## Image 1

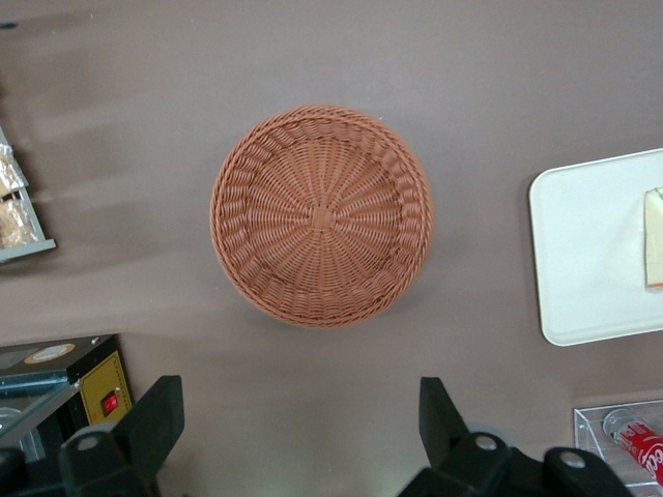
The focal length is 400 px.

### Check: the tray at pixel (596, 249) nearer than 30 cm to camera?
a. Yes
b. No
b.

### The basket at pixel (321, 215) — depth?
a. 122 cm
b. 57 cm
b.

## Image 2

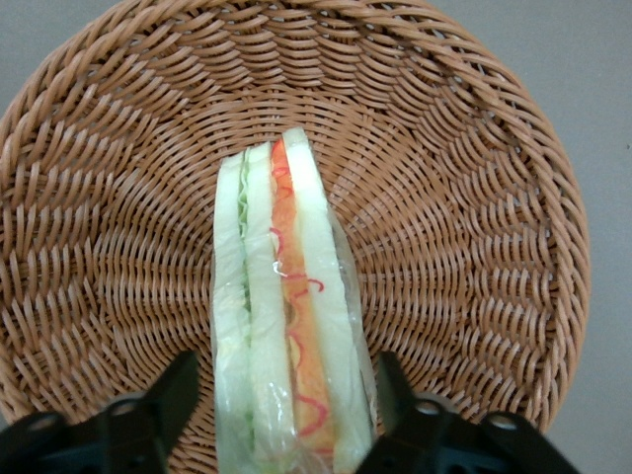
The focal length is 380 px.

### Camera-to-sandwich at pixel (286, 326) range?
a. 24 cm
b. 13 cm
b.

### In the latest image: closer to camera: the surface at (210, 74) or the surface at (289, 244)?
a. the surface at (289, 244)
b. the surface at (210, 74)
a.

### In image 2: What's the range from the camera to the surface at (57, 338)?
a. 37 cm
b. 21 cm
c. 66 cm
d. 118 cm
b.

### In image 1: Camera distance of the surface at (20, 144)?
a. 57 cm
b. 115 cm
a.

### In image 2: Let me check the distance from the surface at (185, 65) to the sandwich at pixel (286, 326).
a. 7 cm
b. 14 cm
b.

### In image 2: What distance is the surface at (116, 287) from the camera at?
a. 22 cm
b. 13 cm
a.

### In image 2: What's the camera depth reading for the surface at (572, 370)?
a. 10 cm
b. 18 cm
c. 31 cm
b.

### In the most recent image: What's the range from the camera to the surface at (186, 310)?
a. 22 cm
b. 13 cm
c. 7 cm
a.

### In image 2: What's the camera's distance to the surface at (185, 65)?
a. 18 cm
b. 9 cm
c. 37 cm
a.

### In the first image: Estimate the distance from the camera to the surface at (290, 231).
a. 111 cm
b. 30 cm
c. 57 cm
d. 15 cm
c.

